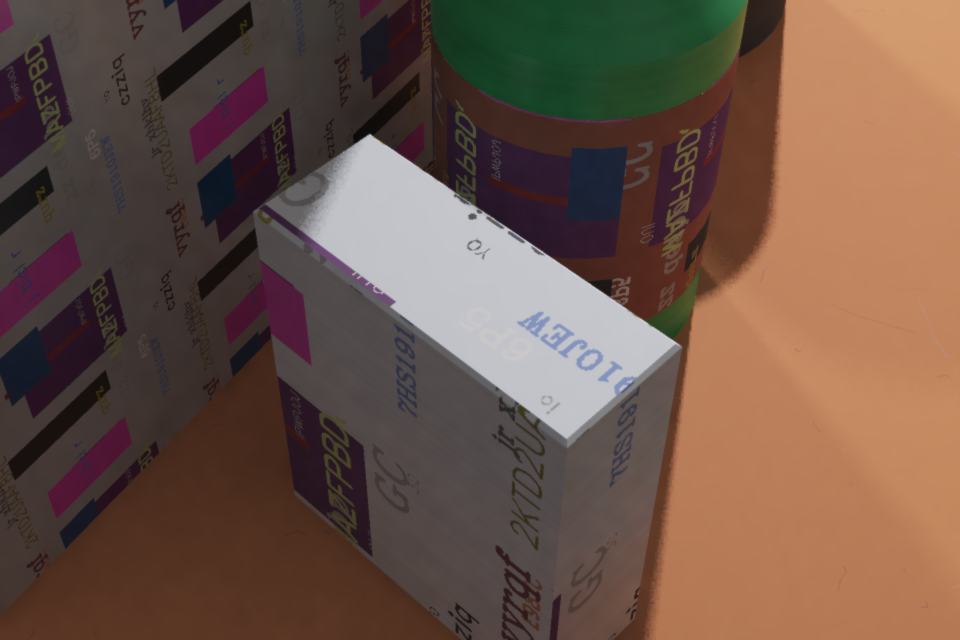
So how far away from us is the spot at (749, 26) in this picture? 40.3 centimeters
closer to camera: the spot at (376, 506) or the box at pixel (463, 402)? The box at pixel (463, 402)
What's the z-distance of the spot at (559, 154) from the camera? 28.4 centimeters
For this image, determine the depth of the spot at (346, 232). 24.4 centimeters
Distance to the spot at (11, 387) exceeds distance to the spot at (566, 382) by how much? 4.0 centimeters
